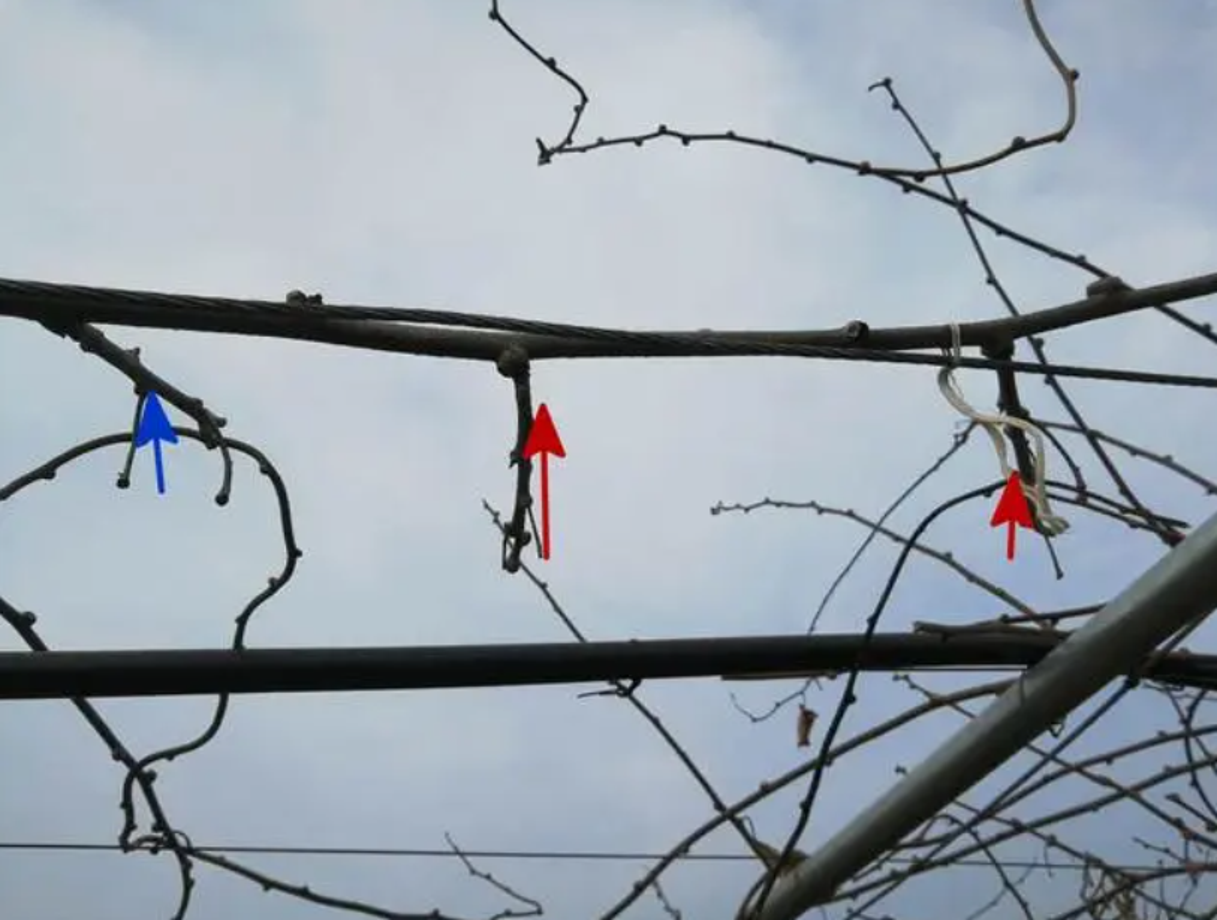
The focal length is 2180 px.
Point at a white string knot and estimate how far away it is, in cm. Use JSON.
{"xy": [1000, 440], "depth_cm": 148.6}
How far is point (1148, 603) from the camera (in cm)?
138.7
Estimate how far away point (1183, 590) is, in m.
1.379
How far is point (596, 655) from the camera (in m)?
1.385
